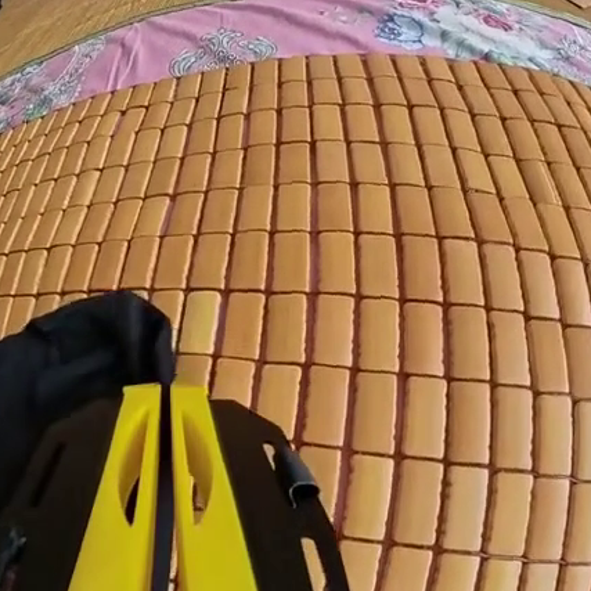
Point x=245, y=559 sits 0.060 metres from the camera.
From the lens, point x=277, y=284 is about 0.215 metres away.
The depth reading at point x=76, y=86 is 0.366 metres.
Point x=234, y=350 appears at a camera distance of 0.199 metres.
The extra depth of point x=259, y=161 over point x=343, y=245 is 0.038 metres.
